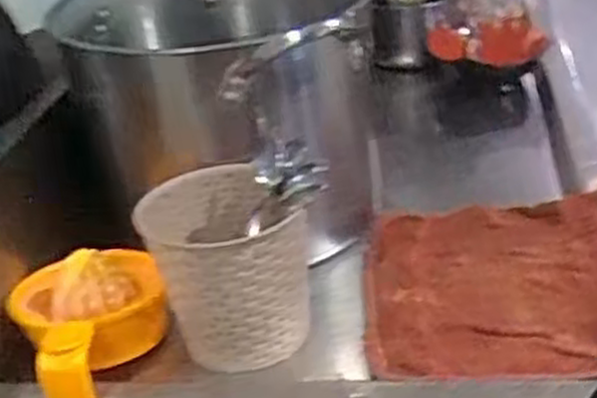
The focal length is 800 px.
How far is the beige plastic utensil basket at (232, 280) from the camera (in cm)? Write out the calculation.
Edges: (221, 165), (221, 373)
Physical size: about 18.2 cm
Apparent size = 373 - 165 = 208 px
Depth = focal length * physical size / apparent size = 800 * 18.2 / 208 = 70.0 cm
